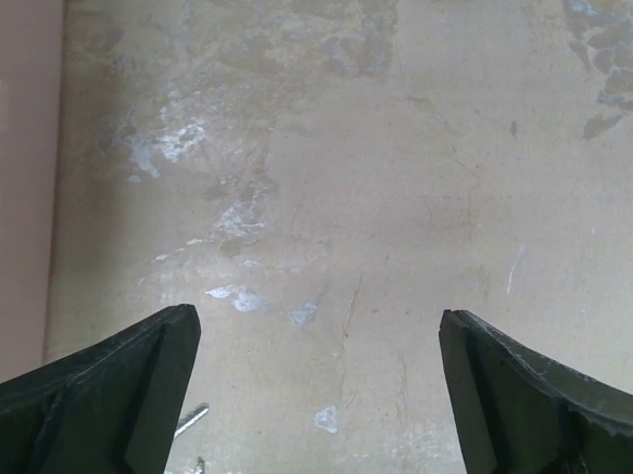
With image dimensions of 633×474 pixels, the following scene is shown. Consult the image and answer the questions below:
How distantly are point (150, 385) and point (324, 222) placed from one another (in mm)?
205

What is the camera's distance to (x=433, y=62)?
31.9cm

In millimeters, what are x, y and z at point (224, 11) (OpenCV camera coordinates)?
(-61, -150, 314)

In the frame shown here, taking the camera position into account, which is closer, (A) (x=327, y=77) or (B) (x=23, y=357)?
(B) (x=23, y=357)

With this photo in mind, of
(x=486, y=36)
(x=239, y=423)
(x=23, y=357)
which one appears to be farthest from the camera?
(x=486, y=36)

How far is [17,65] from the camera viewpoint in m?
0.230

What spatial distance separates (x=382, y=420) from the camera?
0.301 m

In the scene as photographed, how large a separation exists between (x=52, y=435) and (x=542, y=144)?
330 mm

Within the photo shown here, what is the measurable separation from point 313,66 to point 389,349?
0.196m

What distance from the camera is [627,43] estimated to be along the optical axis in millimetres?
328

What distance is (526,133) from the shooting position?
319mm

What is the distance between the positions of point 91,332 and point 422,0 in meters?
0.311

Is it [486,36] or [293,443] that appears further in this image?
[486,36]

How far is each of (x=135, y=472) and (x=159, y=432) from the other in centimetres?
1.5

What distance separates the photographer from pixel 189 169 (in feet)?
1.002

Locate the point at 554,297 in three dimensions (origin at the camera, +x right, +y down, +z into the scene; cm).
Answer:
(16.5, 4.2, 31.2)

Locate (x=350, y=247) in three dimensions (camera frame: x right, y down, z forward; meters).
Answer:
(0.023, 0.007, 0.308)

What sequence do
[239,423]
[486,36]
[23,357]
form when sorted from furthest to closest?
[486,36] → [239,423] → [23,357]

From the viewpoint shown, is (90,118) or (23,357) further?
(90,118)

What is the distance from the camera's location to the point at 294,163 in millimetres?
309

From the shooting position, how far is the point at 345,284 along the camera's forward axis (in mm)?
306

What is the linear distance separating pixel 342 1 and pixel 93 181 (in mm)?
203

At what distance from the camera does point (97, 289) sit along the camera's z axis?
297mm
